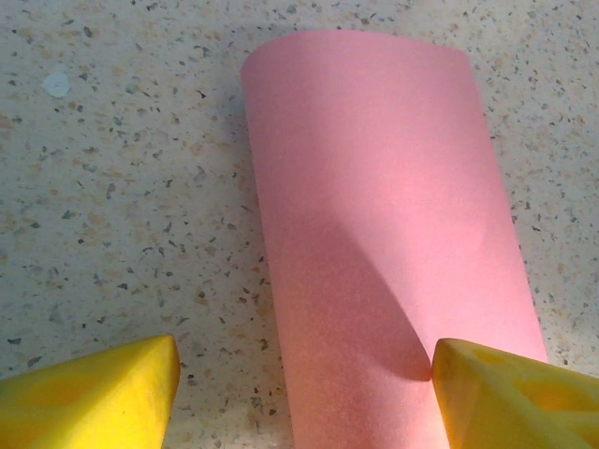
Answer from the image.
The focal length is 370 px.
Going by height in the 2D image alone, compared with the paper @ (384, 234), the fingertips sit lower.
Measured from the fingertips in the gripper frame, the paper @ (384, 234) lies 2.0 cm to the right, 2.8 cm up and 1.5 cm forward.
